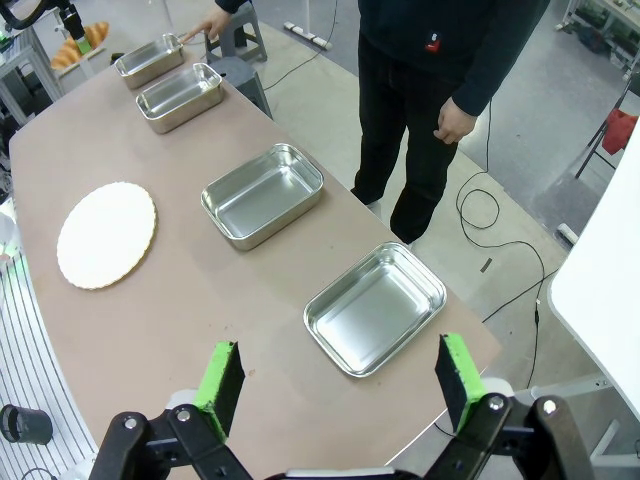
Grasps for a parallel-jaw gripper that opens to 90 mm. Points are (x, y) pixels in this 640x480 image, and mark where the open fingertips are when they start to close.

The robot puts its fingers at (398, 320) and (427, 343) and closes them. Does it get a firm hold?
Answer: Yes

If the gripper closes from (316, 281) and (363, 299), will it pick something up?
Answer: Yes

